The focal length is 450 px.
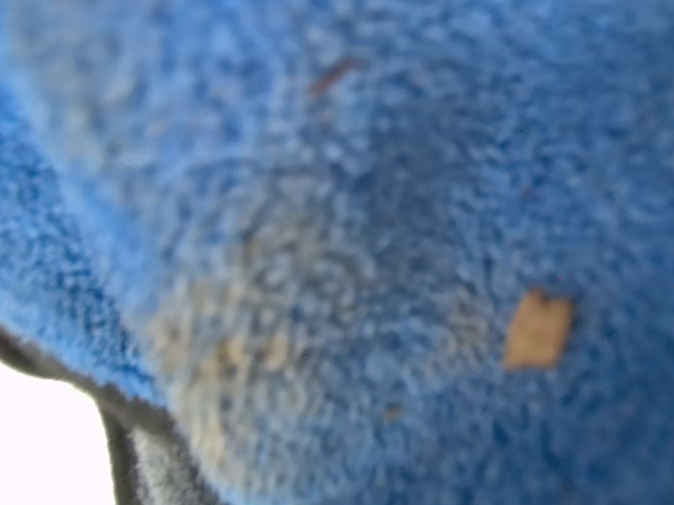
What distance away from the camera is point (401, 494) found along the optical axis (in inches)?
2.35

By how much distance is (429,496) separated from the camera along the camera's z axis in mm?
57

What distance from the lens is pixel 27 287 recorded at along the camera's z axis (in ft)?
0.24

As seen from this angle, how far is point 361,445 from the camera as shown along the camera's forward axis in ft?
0.20

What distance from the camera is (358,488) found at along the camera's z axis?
0.06m
